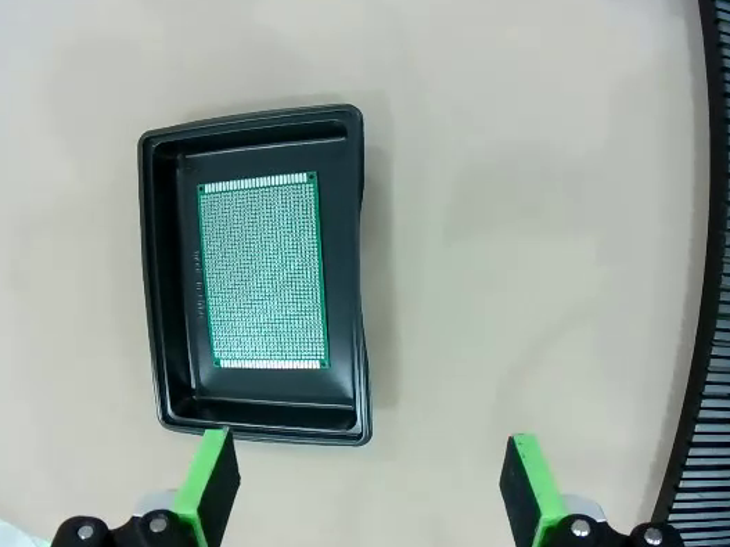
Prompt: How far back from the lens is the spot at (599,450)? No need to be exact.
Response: 0.27 metres

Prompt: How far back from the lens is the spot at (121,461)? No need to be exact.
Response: 0.34 metres

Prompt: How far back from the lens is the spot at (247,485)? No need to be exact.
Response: 0.32 metres

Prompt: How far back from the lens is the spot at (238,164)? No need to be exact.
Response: 0.30 metres

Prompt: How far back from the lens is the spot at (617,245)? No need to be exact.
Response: 0.26 metres

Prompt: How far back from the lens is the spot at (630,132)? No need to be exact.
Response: 0.25 metres

